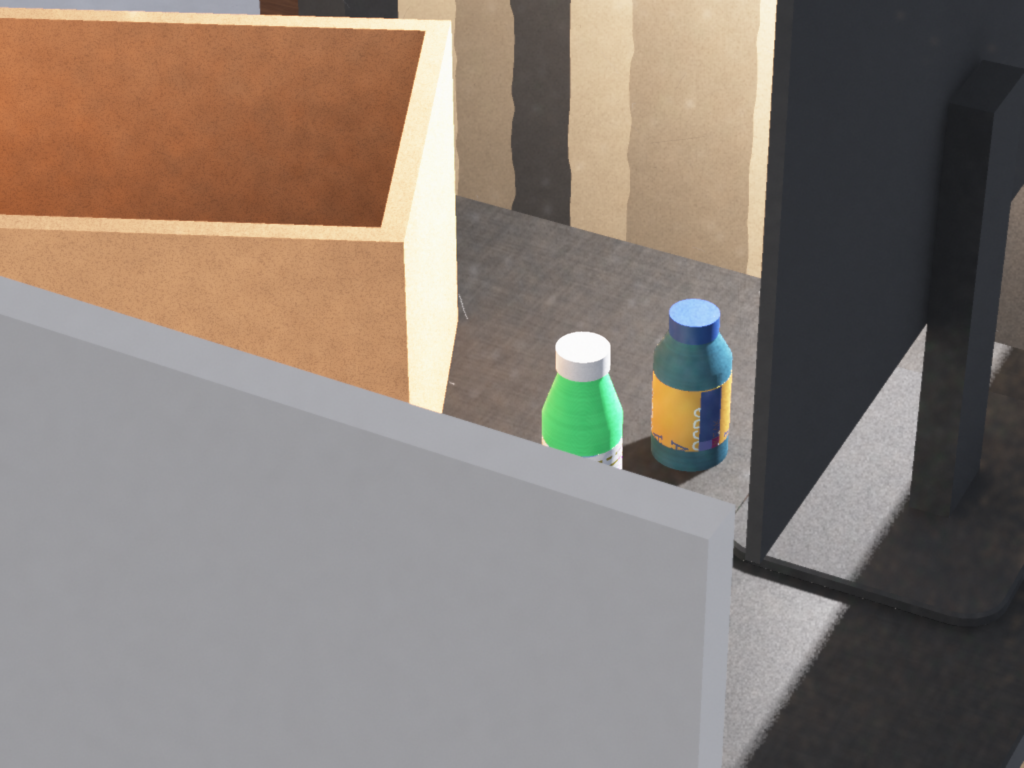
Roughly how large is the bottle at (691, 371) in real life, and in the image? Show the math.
Actual span ≈ 10.7 cm
Endpoints: (688, 470), (694, 299)
Span in the image = √((694 − 688)² + (470 − 299)²) = 171 px
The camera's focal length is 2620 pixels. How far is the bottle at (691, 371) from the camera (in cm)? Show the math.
Distance = focal length × actual span / span in the image = 2620 × 10.7 / 171 = 163.9 cm
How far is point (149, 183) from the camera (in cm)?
167.3
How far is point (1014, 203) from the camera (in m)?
1.918
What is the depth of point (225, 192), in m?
1.673
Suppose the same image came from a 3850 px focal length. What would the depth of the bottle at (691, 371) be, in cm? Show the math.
Distance = focal length × actual span / span in the image = 3850 × 10.7 / 171 = 240.9 cm
